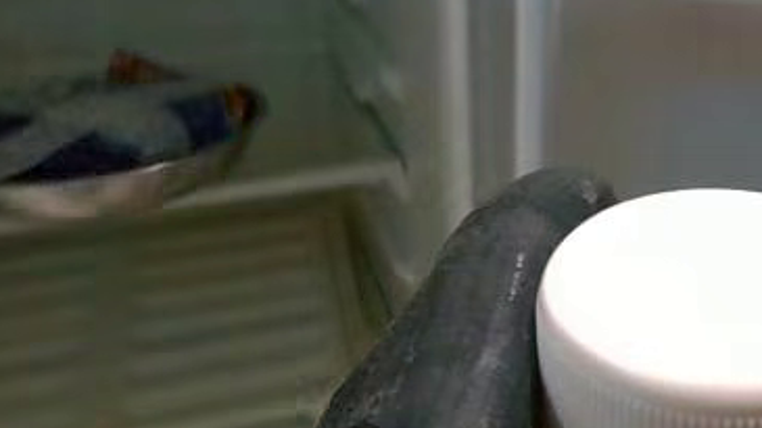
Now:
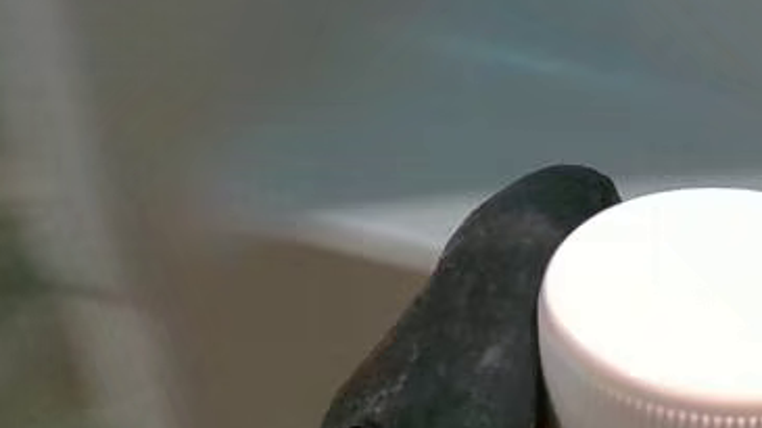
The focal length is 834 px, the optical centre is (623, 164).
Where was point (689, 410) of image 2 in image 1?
moved
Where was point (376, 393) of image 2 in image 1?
on the gripper
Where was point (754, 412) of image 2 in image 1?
moved
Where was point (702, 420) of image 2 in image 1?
moved
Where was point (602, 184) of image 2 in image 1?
on the gripper
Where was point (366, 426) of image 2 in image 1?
on the gripper
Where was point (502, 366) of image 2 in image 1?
on the gripper
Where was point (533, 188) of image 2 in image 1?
on the gripper
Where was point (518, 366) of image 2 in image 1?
on the gripper
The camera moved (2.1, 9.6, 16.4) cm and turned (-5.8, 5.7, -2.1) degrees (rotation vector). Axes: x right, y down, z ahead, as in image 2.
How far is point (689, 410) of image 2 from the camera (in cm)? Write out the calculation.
In image 1: it moved, so can't triangulate
Estimated depth ≈ 5.5 cm
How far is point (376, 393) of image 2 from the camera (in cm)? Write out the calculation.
In image 1: it moves with the camera, so can't triangulate
Estimated depth ≈ 6.0 cm
